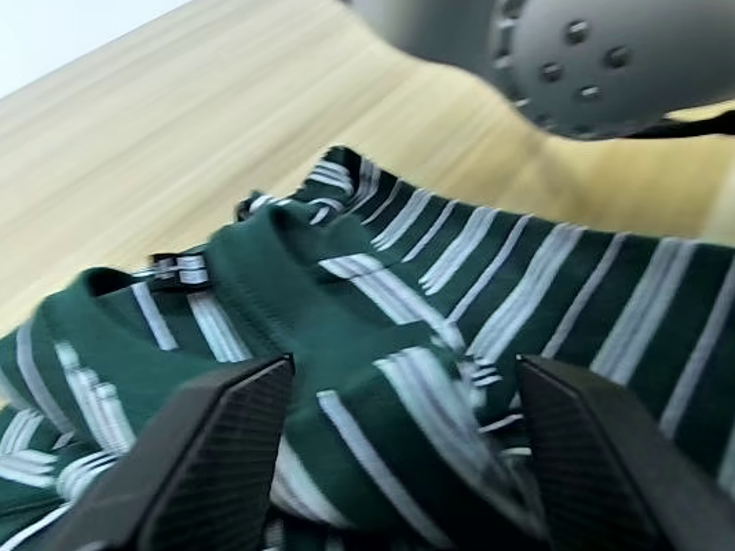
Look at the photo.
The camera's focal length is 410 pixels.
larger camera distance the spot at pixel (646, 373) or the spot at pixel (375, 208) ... spot at pixel (375, 208)
